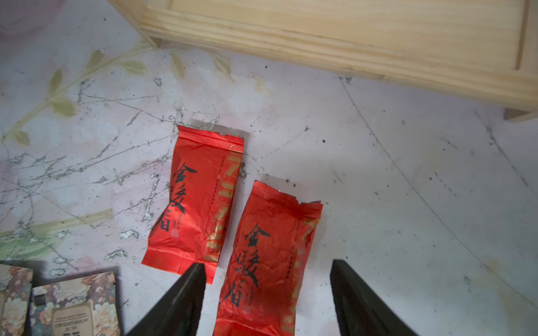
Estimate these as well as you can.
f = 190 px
Input: is the red sachet at <185, 239> left of the jaws
True or false?
Output: true
Input: How far back from the lens is the red sachet at <185, 239>, in m?
Output: About 0.137 m from the camera.
